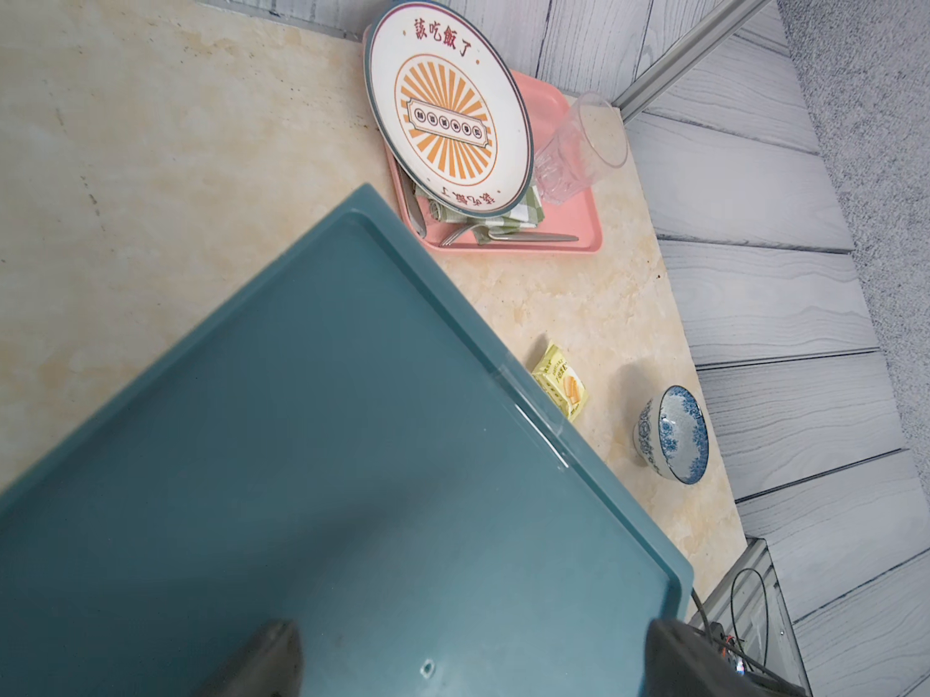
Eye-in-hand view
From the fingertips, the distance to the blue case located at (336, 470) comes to 4.7 centimeters.
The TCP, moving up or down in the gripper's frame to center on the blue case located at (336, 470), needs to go 2.2 centimeters up.
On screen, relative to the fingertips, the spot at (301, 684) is lower.
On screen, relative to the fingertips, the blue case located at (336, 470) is higher.
